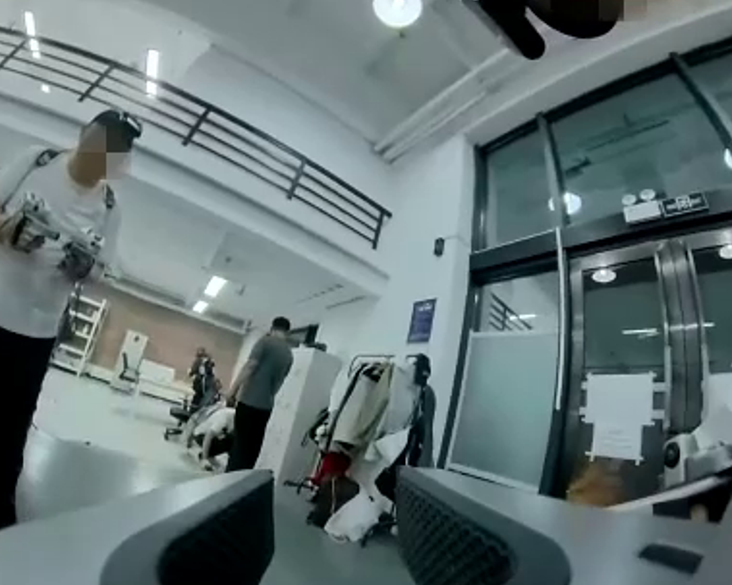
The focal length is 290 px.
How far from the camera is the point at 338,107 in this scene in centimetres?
415.3

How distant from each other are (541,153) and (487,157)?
2.772 ft

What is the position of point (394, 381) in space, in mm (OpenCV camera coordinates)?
(243, 718, 2304)

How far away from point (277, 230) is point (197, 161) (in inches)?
41.36

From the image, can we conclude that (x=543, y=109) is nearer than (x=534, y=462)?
No

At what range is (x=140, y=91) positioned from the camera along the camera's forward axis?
2397 millimetres

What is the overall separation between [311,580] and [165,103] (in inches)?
172.67

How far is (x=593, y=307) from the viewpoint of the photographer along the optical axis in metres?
2.018

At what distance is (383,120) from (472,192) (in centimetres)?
207.6

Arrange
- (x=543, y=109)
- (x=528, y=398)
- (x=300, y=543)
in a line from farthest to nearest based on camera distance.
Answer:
(x=543, y=109) → (x=528, y=398) → (x=300, y=543)

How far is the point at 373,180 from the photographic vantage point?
14.276 feet

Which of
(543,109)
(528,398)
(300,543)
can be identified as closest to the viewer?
(300,543)

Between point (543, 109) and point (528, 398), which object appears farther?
point (543, 109)

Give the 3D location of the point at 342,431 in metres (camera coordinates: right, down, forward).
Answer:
(-0.189, 1.213, 2.366)

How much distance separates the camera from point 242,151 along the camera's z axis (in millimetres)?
3011

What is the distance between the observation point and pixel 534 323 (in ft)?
8.007

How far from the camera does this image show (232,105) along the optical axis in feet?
10.267

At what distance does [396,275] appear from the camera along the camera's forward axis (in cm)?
364.1

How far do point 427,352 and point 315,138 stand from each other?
10.466 feet

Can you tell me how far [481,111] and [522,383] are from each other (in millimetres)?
3398

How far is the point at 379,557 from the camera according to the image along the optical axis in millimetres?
1567

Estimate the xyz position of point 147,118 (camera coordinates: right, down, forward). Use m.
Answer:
(-2.222, -1.919, 2.408)

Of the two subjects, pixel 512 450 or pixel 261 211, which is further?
pixel 261 211
